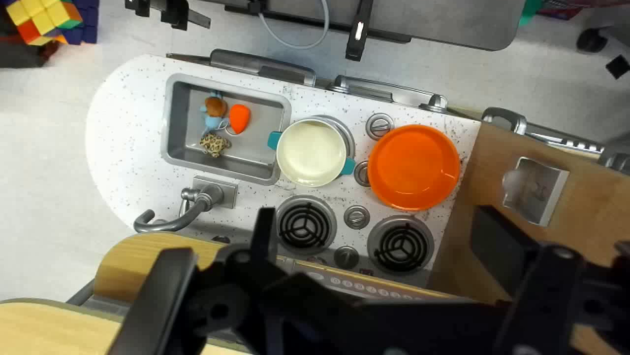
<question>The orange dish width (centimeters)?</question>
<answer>16.2cm.</answer>
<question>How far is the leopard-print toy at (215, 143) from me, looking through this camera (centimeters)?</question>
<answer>77.1cm.</answer>
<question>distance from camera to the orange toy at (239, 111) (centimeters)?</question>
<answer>74.0cm.</answer>
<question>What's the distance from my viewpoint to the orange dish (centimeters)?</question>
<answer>66.4cm.</answer>
